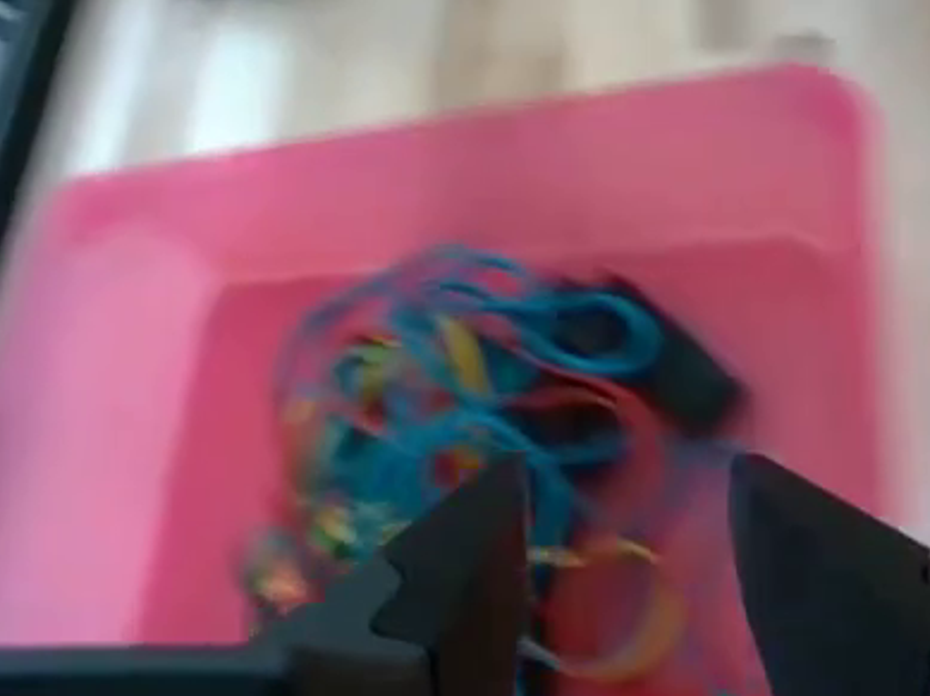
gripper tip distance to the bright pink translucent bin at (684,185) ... 5.1 inches.
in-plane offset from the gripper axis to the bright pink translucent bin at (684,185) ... 0.9 inches to the right, 1.0 inches up.
